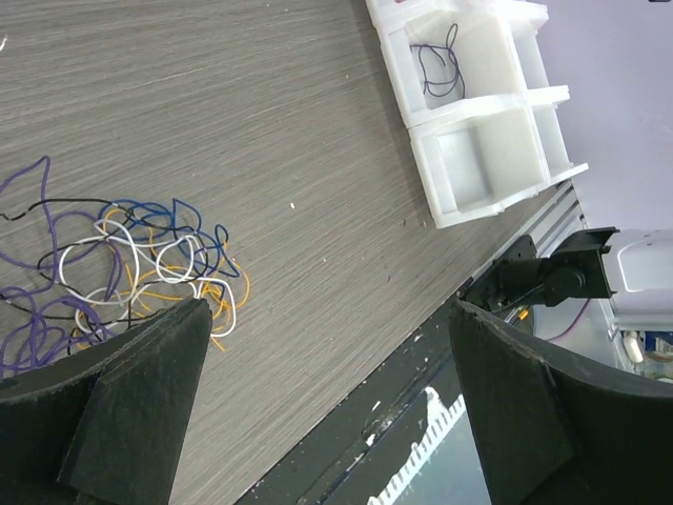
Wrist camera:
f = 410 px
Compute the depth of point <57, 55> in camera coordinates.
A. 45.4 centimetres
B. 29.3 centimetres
B
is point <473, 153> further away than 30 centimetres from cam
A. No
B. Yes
B
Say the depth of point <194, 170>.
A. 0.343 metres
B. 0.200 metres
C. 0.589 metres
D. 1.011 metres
A
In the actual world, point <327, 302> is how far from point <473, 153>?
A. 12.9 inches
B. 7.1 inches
A
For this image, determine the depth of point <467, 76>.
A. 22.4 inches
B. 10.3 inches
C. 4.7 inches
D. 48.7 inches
A
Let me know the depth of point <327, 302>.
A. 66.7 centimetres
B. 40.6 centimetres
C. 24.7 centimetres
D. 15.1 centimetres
B
